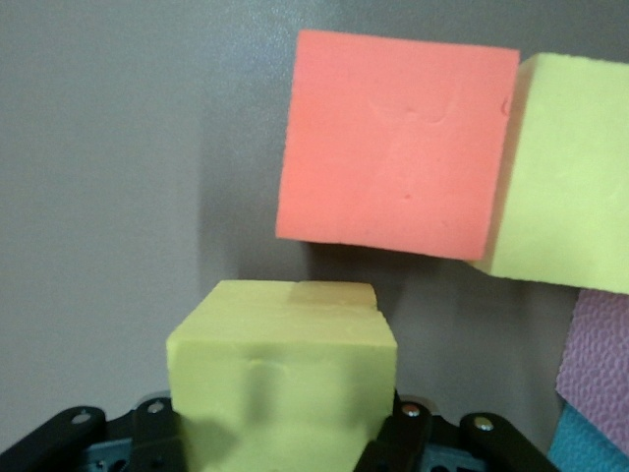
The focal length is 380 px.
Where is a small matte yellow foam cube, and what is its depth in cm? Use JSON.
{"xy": [282, 366], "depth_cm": 10.2}
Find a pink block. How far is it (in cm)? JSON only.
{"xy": [398, 120], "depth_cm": 10.7}
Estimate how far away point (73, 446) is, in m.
0.10
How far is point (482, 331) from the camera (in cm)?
17.3
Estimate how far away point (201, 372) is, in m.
0.10
